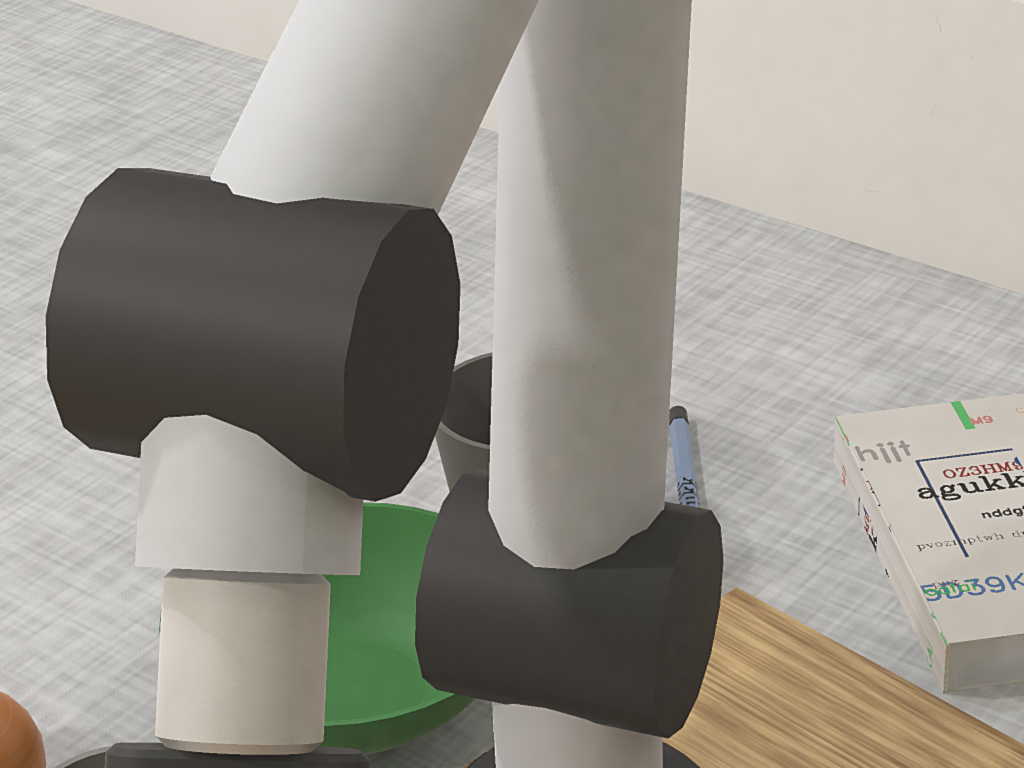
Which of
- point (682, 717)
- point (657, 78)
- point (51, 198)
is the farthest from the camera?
point (51, 198)

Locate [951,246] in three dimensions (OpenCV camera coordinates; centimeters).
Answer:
(24.8, -7.7, 141.6)

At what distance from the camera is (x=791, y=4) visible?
140.9 cm

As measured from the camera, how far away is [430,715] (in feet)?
3.436

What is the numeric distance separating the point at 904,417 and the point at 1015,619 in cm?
16.8

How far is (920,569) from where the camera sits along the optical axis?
1.141 meters

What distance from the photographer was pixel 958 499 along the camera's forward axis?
46.70 inches

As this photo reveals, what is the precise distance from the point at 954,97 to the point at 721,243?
16.9cm

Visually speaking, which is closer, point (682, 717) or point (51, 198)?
point (682, 717)

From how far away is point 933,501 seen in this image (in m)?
1.186

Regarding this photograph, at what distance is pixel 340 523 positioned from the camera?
71.3cm

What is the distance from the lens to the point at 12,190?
1.561m

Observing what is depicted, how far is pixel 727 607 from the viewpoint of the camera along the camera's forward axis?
3.822 feet

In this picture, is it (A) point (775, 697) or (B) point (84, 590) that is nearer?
(A) point (775, 697)

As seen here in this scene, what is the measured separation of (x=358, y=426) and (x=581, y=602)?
0.226m

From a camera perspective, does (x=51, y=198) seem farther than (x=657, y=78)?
Yes

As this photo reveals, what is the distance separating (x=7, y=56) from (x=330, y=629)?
716 millimetres

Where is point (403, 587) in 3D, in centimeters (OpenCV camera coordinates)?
(-5.0, 9.4, 116.2)

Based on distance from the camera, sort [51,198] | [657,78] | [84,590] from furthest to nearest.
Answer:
1. [51,198]
2. [84,590]
3. [657,78]

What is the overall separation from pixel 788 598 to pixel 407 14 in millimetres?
513

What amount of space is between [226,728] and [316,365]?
107mm

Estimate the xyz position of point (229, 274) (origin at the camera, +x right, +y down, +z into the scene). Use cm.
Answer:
(-7.8, -3.0, 69.4)

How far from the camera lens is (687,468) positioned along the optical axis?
1251 mm
